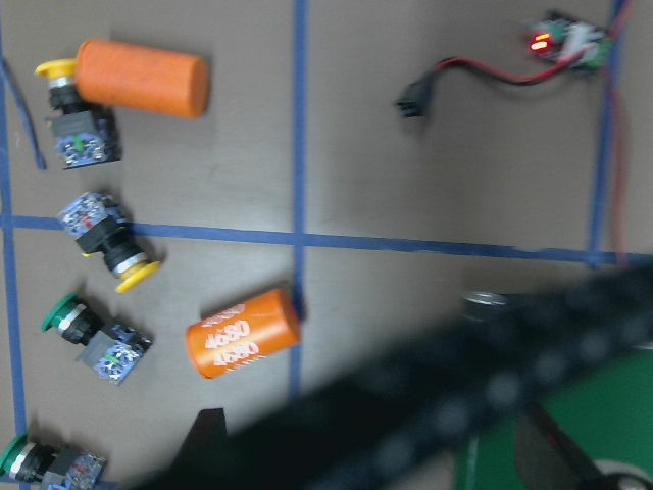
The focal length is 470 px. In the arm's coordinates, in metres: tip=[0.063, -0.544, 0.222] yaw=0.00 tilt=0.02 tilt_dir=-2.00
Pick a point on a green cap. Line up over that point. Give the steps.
Green cap: at (68, 301)
Where the gripper would land: (361, 380)
Error right in the picture ~ -0.225 m
Error up in the picture ~ -0.012 m (measured in the arm's xy plane; from this camera angle, the point appears above the landing spot)
Picture right, in the arm's axes = (cos(yaw), sin(yaw)) = (cos(0.00), sin(0.00)) = (1.000, 0.000)
Picture up, in the arm's axes = (-sin(yaw), cos(yaw)) = (0.000, 1.000)
Move = error right * picture right + error up * picture up = -0.225 * (1.000, 0.000) + (-0.012) * (0.000, 1.000) = (-0.225, -0.012) m
New position = tip + move = (0.063, -0.544) + (-0.225, -0.012) = (-0.162, -0.556) m
Distance to move = sqrt((-0.225)**2 + (-0.012)**2) = 0.225 m
Lined up before moving (within 0.02 m)? 0.225 >= 0.02, so no
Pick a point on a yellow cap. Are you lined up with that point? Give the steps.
Yellow cap: at (55, 68)
Where the gripper would land: (361, 380)
Error right in the picture ~ -0.208 m
Error up in the picture ~ 0.163 m
Picture right, in the arm's axes = (cos(yaw), sin(yaw)) = (cos(0.00), sin(0.00)) = (1.000, 0.000)
Picture up, in the arm's axes = (-sin(yaw), cos(yaw)) = (0.000, 1.000)
Move = error right * picture right + error up * picture up = -0.208 * (1.000, 0.000) + 0.163 * (0.000, 1.000) = (-0.208, 0.163) m
New position = tip + move = (0.063, -0.544) + (-0.208, 0.163) = (-0.145, -0.381) m
Distance to move = sqrt((-0.208)**2 + 0.163**2) = 0.264 m
Lined up (within 0.02 m)? 0.264 >= 0.02, so no
